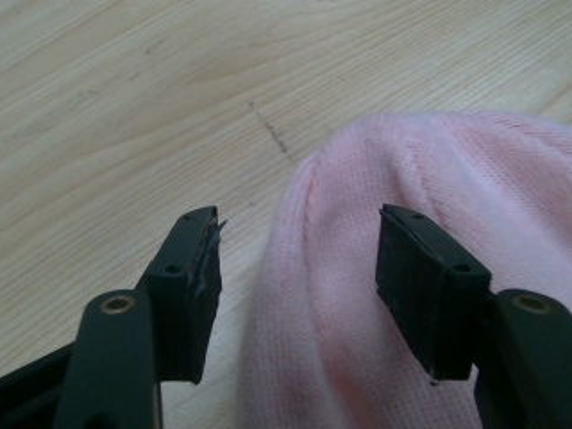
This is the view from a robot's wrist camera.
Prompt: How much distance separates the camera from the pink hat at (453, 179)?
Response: 138 mm

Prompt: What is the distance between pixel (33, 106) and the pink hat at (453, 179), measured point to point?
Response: 185 mm

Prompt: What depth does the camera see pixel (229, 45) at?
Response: 180 mm

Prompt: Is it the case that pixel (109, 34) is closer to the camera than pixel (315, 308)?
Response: No

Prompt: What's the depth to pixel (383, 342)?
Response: 112 mm

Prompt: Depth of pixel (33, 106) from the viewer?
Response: 175 mm

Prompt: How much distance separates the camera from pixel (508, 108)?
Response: 165 mm

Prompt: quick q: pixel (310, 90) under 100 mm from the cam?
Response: No

